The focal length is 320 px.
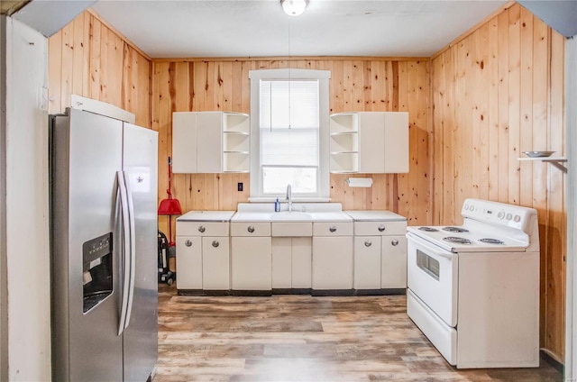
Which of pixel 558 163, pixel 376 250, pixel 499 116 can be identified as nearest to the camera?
pixel 558 163

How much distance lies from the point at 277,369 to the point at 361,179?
2346 mm

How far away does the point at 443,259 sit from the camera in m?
2.31

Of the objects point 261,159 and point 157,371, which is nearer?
point 157,371

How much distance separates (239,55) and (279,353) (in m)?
3.21

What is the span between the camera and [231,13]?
110 inches

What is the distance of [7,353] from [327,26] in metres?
3.20

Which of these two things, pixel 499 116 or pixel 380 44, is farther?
pixel 380 44

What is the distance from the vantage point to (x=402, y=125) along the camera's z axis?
370 centimetres

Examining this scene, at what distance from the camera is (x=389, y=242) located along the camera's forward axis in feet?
11.4

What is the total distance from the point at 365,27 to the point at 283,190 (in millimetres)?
1991

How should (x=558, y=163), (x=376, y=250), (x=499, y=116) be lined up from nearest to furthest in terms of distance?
(x=558, y=163) < (x=499, y=116) < (x=376, y=250)

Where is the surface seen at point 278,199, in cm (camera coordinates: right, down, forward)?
(-13, 10, 390)

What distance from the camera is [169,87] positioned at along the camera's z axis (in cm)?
396

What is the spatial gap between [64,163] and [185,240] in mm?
2302

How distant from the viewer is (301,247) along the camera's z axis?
11.5 feet

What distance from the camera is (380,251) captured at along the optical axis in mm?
3486

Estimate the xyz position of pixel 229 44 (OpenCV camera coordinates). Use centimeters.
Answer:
(-64, -159, 350)

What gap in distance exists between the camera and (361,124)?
3678 mm

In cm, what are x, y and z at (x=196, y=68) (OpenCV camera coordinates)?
(-112, -150, 395)

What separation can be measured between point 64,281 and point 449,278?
7.32 feet

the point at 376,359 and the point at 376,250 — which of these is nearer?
the point at 376,359

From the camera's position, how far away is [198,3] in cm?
262
